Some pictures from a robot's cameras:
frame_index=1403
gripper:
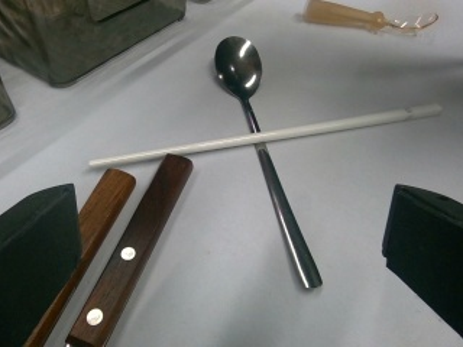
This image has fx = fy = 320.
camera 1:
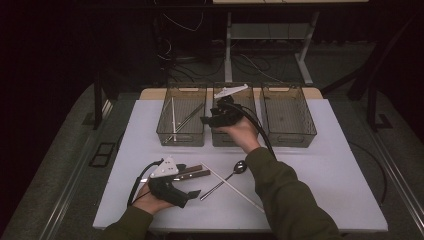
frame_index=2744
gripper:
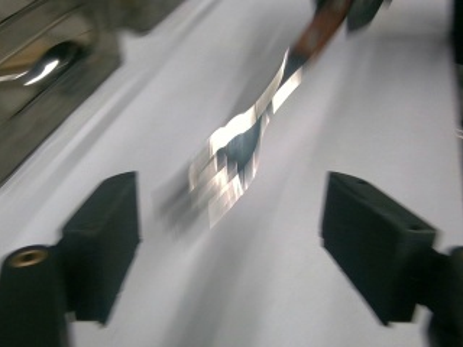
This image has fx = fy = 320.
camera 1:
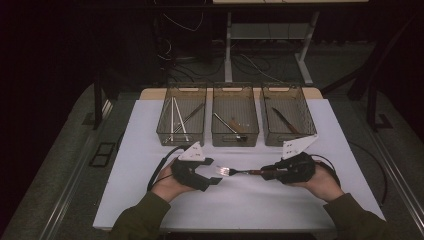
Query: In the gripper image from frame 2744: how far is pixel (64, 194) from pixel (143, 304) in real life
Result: 8.0 centimeters
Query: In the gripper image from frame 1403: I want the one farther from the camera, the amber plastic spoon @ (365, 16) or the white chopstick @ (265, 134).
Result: the amber plastic spoon
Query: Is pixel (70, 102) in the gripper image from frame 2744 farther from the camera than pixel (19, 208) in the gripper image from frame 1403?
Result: yes
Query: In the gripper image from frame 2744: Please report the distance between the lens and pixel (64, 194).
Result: 17.7 centimeters
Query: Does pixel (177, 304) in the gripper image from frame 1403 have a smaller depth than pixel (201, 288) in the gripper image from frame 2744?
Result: yes
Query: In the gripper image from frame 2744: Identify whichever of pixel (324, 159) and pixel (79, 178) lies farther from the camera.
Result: pixel (324, 159)
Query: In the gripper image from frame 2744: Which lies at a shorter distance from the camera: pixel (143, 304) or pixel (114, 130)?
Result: pixel (143, 304)
